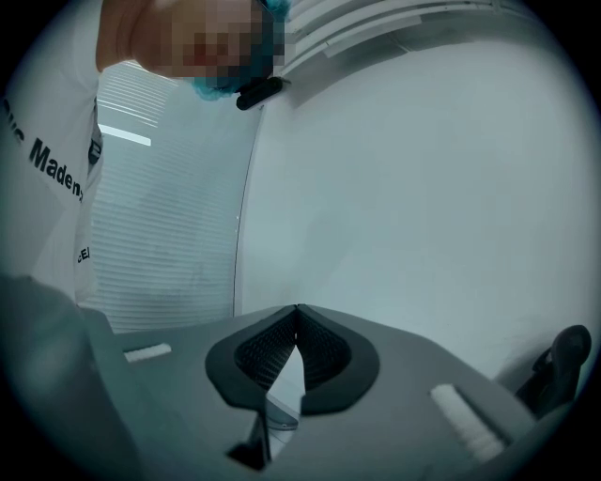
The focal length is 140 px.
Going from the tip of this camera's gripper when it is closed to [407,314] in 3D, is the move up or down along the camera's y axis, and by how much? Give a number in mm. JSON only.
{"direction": "down", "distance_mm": 210}

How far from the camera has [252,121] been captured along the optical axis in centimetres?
77.4

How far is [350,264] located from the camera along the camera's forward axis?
54.8 centimetres

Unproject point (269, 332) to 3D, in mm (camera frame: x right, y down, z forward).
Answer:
(-19, 54, 72)

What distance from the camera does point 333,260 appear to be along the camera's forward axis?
1.948 feet

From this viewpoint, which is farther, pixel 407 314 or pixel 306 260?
pixel 306 260

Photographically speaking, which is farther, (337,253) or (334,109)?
(334,109)

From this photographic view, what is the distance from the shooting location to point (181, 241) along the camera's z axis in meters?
0.511

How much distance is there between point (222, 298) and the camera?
607 millimetres

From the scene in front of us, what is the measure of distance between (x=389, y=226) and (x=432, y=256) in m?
0.186

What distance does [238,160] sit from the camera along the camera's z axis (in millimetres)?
716

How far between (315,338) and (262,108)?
1.316 meters

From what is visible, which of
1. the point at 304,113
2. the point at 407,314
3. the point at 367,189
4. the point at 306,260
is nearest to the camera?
the point at 407,314

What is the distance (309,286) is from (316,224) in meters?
0.295

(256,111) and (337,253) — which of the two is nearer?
(337,253)

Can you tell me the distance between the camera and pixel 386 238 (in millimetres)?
483

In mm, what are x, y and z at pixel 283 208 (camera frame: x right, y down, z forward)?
(-107, -180, 816)

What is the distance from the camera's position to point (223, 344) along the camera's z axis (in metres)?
0.053

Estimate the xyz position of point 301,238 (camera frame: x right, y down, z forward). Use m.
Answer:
(0.003, -0.003, 0.708)

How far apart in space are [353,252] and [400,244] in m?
0.180

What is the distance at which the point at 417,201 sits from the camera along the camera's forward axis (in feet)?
1.387

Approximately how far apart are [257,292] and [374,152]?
869mm

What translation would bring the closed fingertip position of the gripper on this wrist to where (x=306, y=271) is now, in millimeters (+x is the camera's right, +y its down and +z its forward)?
(32, 100, 557)

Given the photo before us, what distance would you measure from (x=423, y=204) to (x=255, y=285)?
0.797 m

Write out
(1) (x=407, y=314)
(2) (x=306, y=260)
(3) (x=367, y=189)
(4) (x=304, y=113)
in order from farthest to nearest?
(4) (x=304, y=113) → (2) (x=306, y=260) → (3) (x=367, y=189) → (1) (x=407, y=314)

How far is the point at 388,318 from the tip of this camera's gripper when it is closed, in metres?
0.514

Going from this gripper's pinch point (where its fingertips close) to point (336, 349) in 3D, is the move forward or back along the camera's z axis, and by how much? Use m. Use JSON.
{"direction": "back", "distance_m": 0.043}
